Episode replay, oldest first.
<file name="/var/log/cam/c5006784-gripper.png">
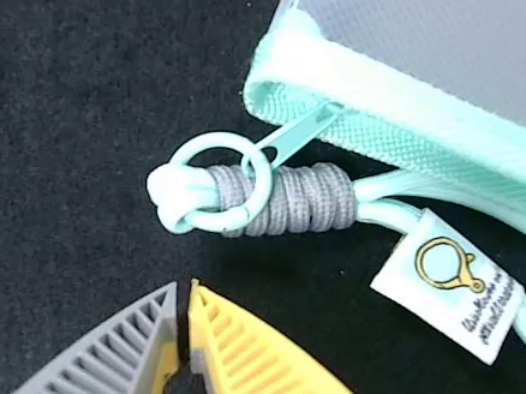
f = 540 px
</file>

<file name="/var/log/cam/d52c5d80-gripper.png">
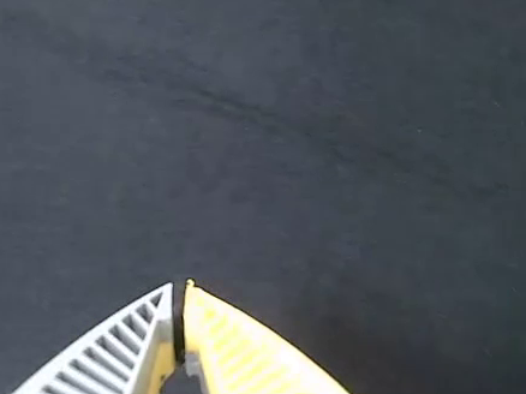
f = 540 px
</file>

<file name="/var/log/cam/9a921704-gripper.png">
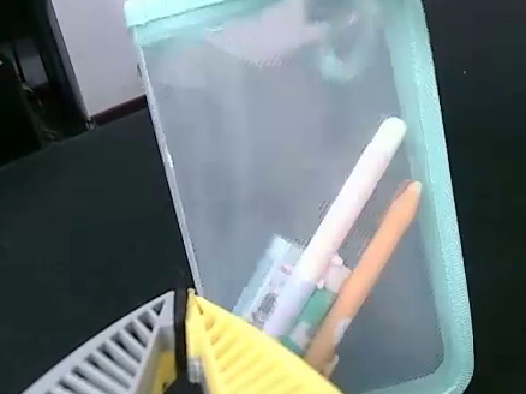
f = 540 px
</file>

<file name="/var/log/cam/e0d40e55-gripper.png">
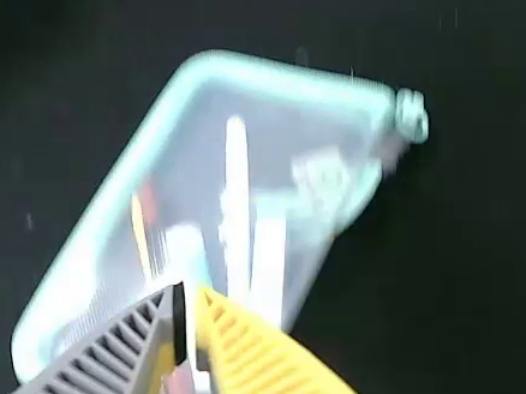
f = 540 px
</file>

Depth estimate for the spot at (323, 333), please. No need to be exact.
approx. 0.28 m
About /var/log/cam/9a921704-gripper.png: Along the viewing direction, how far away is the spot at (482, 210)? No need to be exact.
approx. 0.38 m
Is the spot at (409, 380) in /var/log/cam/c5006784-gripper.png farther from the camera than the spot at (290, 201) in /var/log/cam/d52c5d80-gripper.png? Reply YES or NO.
NO
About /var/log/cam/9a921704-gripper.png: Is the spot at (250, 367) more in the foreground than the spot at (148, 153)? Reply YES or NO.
YES
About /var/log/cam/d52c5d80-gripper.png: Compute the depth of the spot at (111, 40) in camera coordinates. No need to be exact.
approx. 0.23 m
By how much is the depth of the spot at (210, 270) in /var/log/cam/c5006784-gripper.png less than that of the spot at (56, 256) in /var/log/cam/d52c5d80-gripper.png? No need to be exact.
0.05 m
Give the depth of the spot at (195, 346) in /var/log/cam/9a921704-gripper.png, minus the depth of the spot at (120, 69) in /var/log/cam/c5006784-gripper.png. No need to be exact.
-0.03 m
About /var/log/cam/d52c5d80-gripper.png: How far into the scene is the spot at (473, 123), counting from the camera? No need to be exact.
approx. 0.22 m
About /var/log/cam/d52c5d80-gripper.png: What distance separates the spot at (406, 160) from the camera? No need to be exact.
approx. 0.21 m
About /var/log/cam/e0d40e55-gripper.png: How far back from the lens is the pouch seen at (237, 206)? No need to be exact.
approx. 0.30 m
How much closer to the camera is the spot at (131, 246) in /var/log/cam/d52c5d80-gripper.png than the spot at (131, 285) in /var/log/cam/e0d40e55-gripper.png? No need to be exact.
0.09 m
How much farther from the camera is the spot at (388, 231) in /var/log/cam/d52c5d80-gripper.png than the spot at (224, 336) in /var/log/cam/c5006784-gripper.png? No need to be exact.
0.09 m
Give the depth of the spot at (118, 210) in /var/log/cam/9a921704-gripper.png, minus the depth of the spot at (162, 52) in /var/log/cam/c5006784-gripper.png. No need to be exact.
0.26 m
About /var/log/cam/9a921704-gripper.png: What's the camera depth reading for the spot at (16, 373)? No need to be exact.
approx. 0.30 m
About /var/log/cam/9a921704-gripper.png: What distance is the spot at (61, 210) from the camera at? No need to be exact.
approx. 0.41 m
